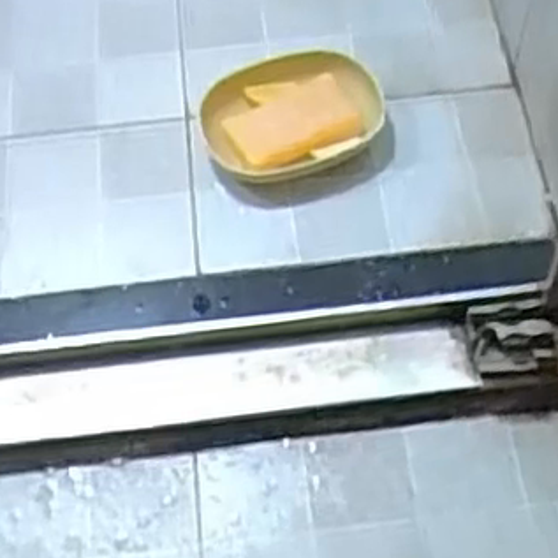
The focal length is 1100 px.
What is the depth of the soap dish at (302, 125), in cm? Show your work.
Opposite edges: (204, 143), (381, 89)
True span ≈ 15.4 cm
Span in pixels = √((381 - 204)² + (143 - 89)²) = 185 px
Distance = focal length × true span / span in pixels = 1100 × 15.4 / 185 = 91.6 cm
